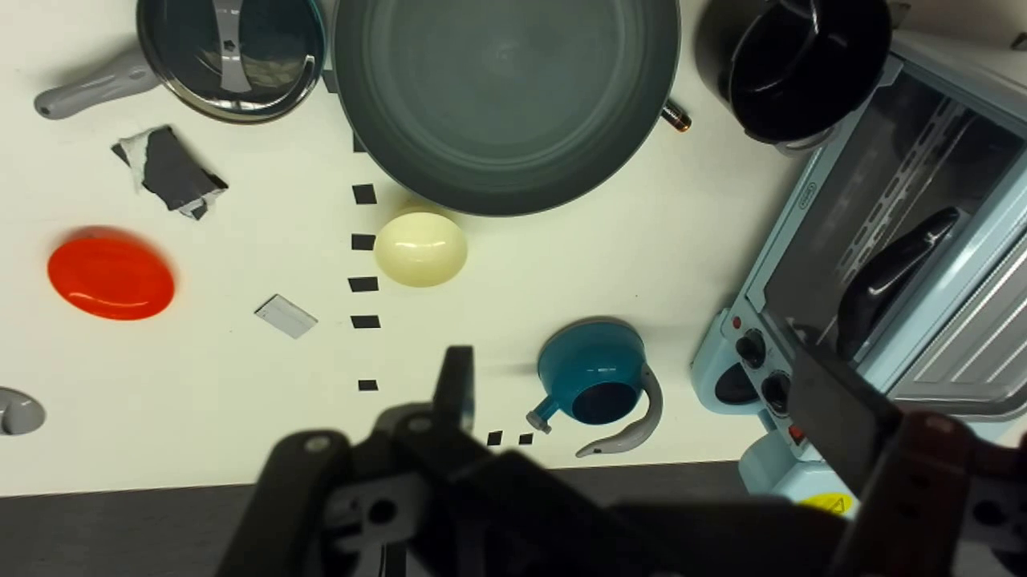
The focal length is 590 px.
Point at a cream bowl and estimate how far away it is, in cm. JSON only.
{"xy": [420, 248], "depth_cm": 53.1}
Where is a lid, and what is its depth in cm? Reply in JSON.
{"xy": [188, 59], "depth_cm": 39.8}
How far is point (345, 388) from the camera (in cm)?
66.5
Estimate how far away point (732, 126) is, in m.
0.518
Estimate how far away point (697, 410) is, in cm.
78.5
